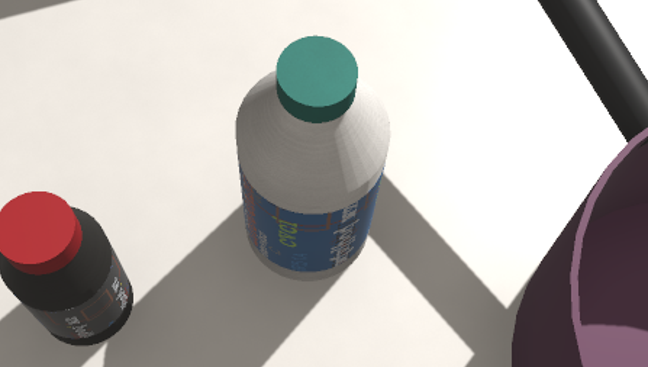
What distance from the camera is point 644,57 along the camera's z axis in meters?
0.524

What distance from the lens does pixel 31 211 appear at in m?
0.363

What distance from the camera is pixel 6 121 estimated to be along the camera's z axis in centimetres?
49.1

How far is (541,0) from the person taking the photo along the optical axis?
0.395 metres

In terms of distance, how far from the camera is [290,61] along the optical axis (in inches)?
13.16

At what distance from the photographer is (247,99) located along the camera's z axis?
376mm

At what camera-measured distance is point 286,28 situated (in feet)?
1.711

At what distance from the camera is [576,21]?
0.385 meters
